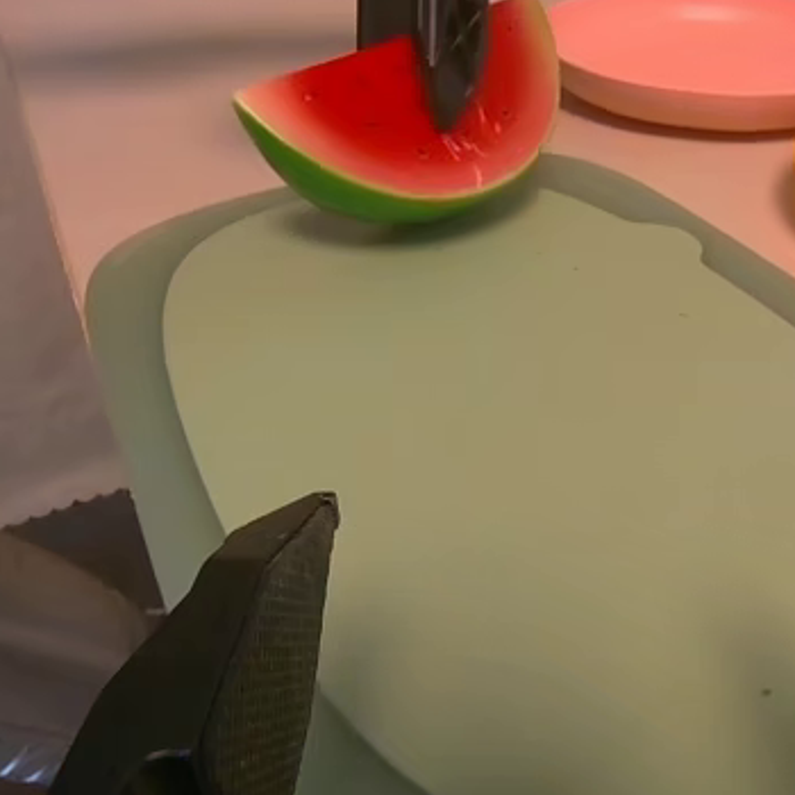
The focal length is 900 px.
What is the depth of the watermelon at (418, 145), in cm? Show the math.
Physical size ≈ 6.1 cm
Opposite edges: (384, 43), (442, 215)
Apparent size = √((442 − 384)² + (215 − 43)²) = 182 px
Distance from the camera = focal length × physical size / apparent size = 900 × 6.1 / 182 = 30.2 cm
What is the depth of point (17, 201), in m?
0.852
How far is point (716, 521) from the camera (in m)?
0.222
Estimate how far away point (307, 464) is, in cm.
23.6
